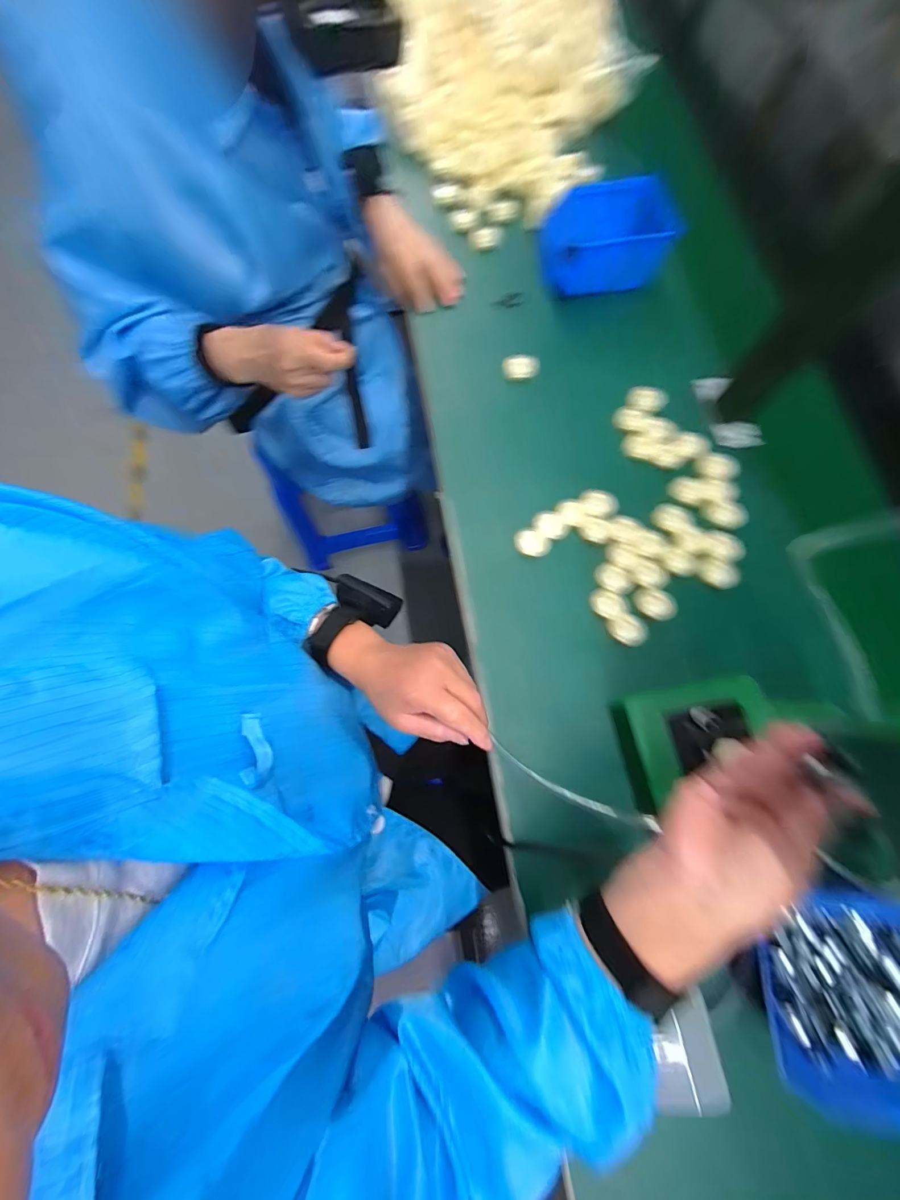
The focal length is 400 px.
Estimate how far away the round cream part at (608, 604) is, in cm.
42.9
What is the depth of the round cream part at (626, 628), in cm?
42.0
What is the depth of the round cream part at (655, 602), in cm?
42.9
